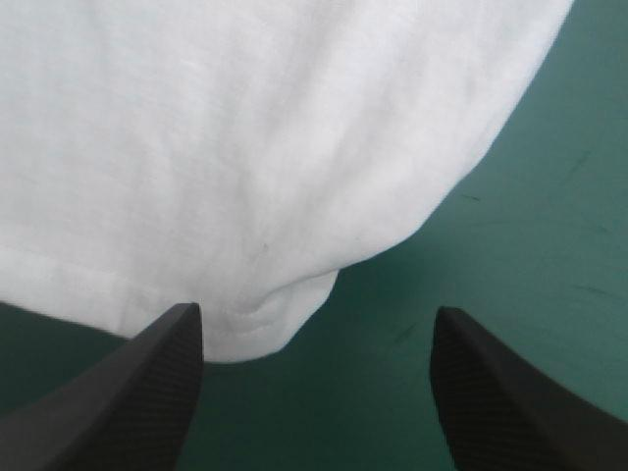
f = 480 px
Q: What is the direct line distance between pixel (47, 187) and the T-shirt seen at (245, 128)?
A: approx. 69 mm
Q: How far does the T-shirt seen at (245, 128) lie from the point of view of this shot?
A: approx. 157 mm
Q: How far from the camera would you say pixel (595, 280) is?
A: approx. 169 mm
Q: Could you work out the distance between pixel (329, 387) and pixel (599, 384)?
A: approx. 95 mm
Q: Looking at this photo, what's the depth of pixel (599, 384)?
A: approx. 172 mm
